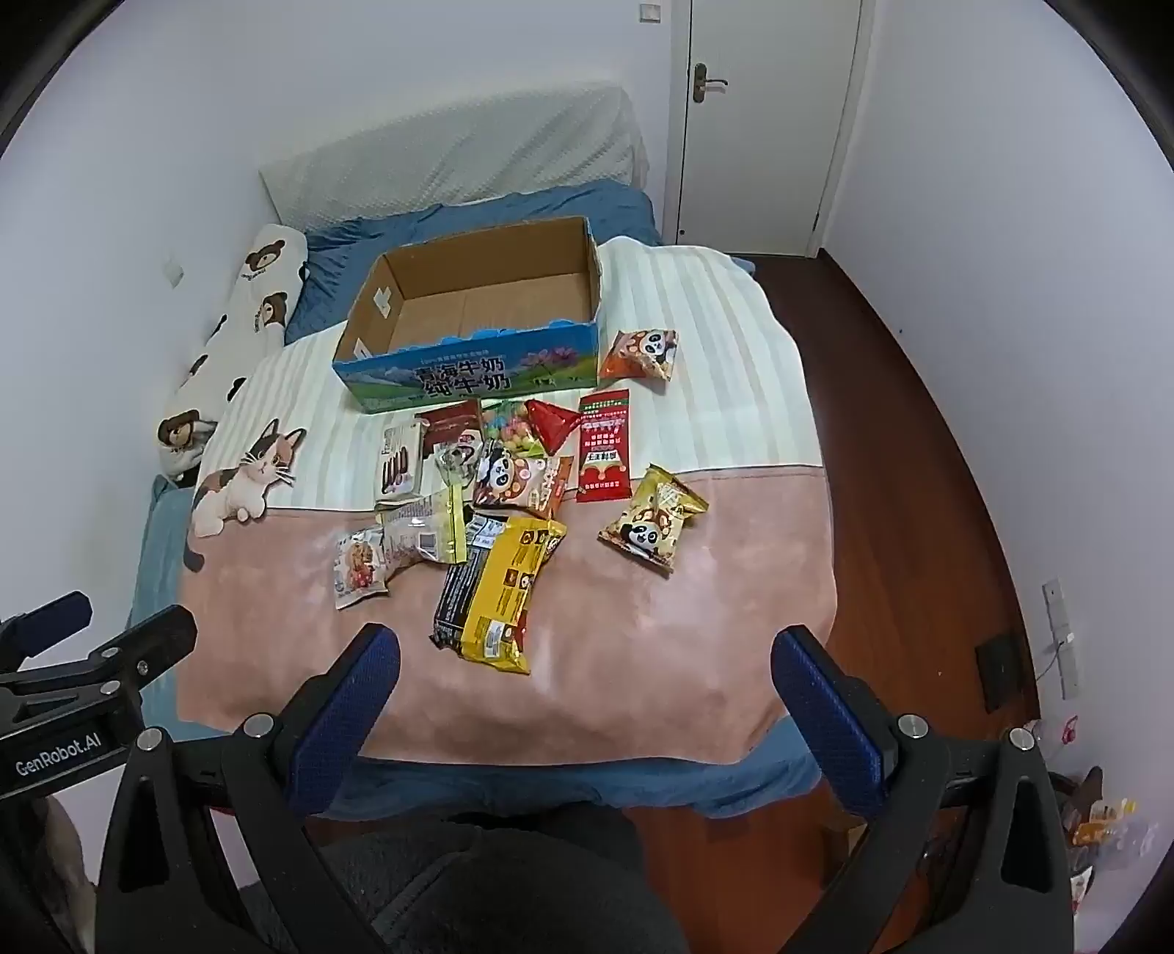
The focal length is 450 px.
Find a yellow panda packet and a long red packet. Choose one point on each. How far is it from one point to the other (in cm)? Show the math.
Yellow panda packet: at (654, 525), depth ≈ 43.1 cm
Long red packet: at (604, 448), depth ≈ 49.1 cm
Difference across the image ≈ 9.2 cm
Depth difference = 49.1 - 43.1 = 6.0 cm
Straight-line distance = √(difference across the image² + depth difference²) = √(9.2² + 6.0²) = 11.0 cm
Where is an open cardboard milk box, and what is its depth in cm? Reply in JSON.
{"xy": [470, 375], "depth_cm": 51.8}
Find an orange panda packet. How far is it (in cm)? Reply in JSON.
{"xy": [639, 354], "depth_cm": 49.4}
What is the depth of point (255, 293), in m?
1.07
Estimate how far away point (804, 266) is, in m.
1.84
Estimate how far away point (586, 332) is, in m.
0.47
